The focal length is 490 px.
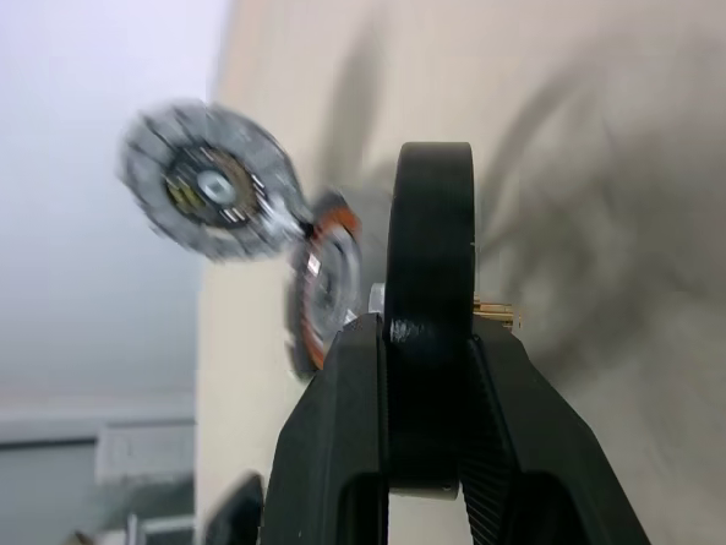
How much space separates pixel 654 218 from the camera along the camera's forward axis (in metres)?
0.106

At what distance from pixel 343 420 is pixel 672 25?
0.110 m

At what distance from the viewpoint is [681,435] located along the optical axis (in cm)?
9.8

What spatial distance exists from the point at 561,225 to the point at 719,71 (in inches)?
1.82

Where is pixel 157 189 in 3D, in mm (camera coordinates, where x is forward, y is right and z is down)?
(235, -101, -41)

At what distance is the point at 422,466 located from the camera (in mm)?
80

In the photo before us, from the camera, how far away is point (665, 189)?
10.5 centimetres

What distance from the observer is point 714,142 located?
9.7cm

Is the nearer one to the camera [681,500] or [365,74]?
[681,500]

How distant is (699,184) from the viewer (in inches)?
3.88

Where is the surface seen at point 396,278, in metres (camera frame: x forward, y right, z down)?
(0.079, 0.005, 0.001)

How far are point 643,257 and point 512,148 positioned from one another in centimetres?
5.5

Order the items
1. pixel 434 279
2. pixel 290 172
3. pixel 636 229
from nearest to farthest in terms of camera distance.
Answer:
pixel 434 279
pixel 636 229
pixel 290 172

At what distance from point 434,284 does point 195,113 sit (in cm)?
17.2

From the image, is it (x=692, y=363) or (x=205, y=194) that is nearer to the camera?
(x=692, y=363)

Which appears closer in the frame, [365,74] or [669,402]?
[669,402]

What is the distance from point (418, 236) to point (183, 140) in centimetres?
17.4

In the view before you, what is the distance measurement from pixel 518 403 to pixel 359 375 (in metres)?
0.022

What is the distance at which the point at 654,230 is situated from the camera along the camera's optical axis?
10.6 centimetres

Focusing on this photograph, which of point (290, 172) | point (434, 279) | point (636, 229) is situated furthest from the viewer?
point (290, 172)

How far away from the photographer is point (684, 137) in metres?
0.102

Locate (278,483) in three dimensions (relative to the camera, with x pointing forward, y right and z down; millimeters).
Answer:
(61, -11, 27)

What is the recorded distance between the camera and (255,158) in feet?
0.742
